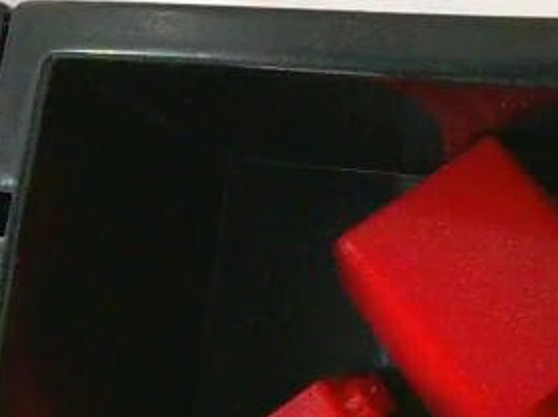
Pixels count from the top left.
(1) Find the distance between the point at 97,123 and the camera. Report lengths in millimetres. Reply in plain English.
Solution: 135 millimeters from the camera.
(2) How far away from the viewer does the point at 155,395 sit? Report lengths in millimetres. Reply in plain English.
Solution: Close to 166 millimeters.
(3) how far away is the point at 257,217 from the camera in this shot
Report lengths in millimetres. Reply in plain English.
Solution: The point at 257,217 sits about 190 millimeters away.
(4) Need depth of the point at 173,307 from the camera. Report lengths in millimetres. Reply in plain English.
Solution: Looks like 170 millimeters.
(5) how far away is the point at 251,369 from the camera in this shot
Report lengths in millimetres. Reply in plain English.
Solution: About 185 millimeters.
